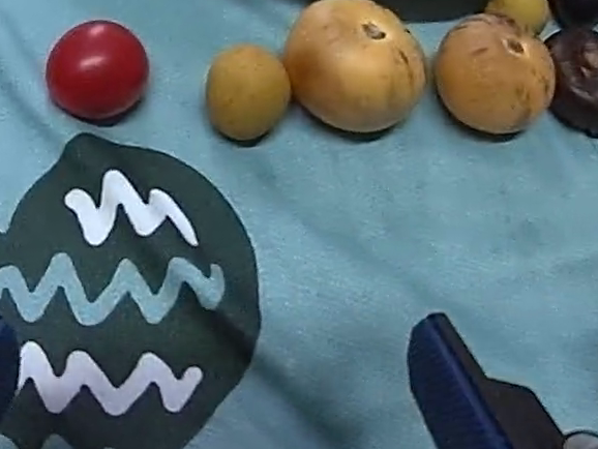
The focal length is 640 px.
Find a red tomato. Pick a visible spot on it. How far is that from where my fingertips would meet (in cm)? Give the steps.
Where the fingertips would meet: pixel (210, 317), depth ≈ 13.1 cm
Red tomato: pixel (98, 63), depth ≈ 18.6 cm
Ahead = object depth - fingertip depth = 18.6 - 13.1 = 5.5 cm
Right of the fingertips ≈ -3.3 cm
Down from the fingertips ≈ -6.1 cm
Total distance = √(ahead² + right² + down²) = √(5.5² + (-3.3)² + (-6.1)²) = 8.9 cm
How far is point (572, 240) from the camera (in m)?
0.188
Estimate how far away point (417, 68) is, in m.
0.185
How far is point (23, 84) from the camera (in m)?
0.202
